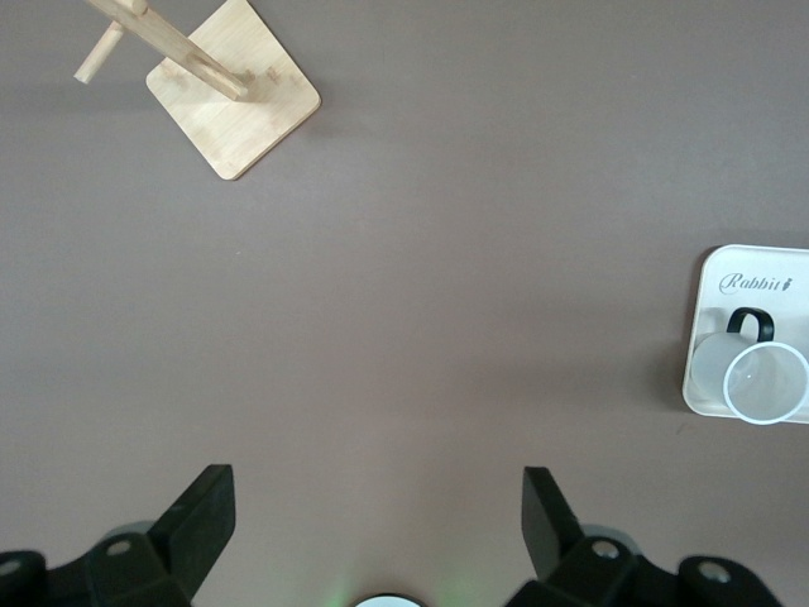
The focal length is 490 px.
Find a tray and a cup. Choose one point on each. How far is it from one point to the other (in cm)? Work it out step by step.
Tray: at (742, 275), depth ≈ 60.9 cm
Cup: at (756, 376), depth ≈ 60.5 cm
Offset across the image ≈ 12.7 cm
Depth offset = 60.9 − 60.5 = 0.4 cm
Total distance = √(offset across the image² + depth offset²) = √(12.7² + 0.4²) = 12.7 cm
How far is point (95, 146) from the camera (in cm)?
62.6
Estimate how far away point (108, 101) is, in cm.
61.8
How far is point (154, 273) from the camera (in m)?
0.65
